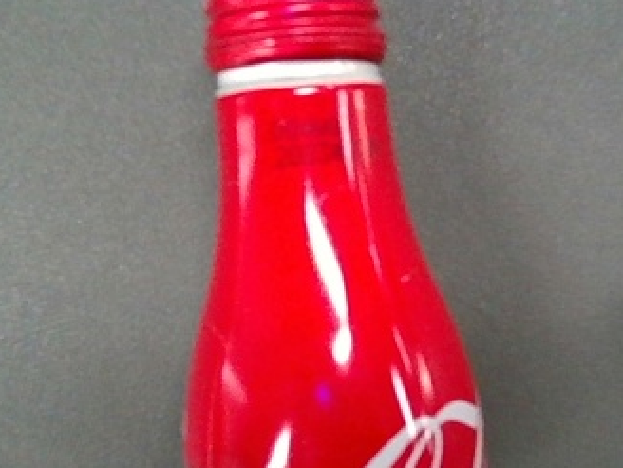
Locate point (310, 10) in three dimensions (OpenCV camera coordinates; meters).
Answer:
(0.000, -0.033, 0.111)

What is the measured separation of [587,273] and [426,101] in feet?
0.149

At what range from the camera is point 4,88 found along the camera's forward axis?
0.474 feet

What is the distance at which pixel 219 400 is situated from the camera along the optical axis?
0.112 m

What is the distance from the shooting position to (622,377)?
5.49 inches

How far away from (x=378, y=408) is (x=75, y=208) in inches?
2.92

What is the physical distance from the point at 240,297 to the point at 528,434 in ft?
0.228

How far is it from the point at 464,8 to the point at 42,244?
0.091 metres

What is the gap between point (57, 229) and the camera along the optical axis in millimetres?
147

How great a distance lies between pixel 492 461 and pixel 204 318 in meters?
0.068

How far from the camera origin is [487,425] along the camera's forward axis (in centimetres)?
14.2

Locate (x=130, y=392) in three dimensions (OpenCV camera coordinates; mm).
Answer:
(-36, 32, 149)

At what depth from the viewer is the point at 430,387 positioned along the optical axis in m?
0.109

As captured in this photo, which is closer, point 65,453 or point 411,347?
point 411,347

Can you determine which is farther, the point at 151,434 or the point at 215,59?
the point at 151,434

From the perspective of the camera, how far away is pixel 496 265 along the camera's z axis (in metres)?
0.139

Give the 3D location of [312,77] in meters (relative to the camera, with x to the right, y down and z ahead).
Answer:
(0.000, -0.023, 0.112)

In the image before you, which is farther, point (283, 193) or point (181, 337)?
point (181, 337)

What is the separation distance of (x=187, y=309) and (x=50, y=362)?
0.029 m

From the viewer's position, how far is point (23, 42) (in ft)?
0.470

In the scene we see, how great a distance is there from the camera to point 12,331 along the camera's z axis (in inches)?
5.89
